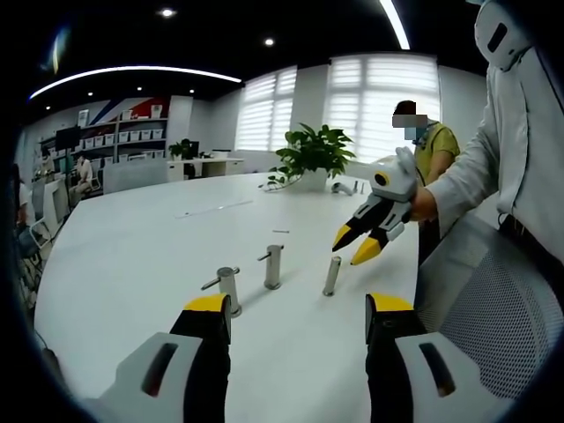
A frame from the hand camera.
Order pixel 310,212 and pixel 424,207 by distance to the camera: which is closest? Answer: Pixel 424,207
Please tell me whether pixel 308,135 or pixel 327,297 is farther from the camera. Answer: Pixel 308,135
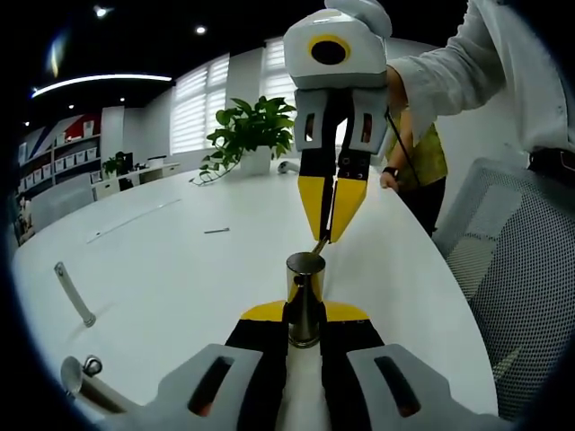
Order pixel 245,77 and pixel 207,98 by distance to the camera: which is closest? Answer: Pixel 245,77
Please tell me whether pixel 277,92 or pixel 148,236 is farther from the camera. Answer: Pixel 277,92
